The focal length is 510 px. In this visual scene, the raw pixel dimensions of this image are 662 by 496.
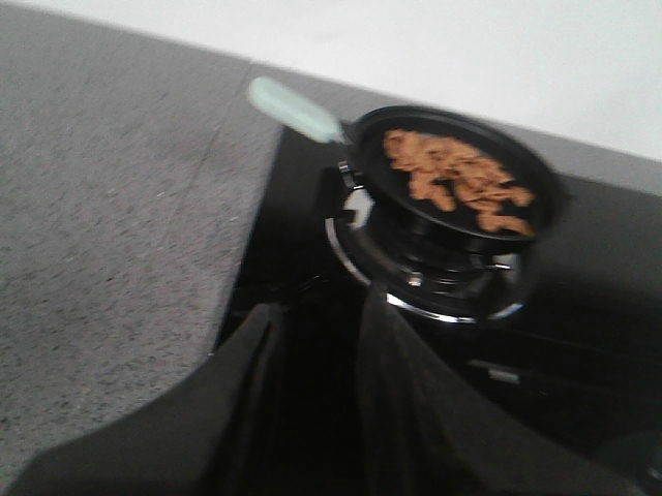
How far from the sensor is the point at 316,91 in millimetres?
611

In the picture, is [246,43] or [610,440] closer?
[610,440]

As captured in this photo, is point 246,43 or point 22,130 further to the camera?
point 246,43

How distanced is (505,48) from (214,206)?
15.61 inches

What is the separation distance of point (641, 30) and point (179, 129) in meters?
0.514

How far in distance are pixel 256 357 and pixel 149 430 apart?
0.105 feet

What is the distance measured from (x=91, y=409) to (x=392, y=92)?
0.501m

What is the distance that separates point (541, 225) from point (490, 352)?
97 millimetres

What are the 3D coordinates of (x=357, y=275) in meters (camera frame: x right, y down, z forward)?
(0.020, 0.039, 0.387)

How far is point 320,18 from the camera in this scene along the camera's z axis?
1.943 ft

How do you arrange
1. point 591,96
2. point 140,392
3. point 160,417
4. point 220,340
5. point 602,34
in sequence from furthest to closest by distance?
1. point 591,96
2. point 602,34
3. point 220,340
4. point 140,392
5. point 160,417

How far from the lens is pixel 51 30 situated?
1.883 ft

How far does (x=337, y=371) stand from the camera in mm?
325

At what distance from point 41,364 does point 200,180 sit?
0.646 ft

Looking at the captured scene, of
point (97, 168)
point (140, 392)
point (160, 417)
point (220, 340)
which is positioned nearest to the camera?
point (160, 417)

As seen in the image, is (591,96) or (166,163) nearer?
(166,163)

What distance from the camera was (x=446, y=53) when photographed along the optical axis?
606 millimetres

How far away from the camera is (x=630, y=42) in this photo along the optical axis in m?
0.579

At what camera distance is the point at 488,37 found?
1.935ft

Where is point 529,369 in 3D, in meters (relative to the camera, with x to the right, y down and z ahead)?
(0.139, 0.102, 0.361)

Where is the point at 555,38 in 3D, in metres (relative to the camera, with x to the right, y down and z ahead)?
(0.256, -0.213, 0.584)

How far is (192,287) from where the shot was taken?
35.3 cm

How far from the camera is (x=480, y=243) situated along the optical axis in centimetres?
32.2
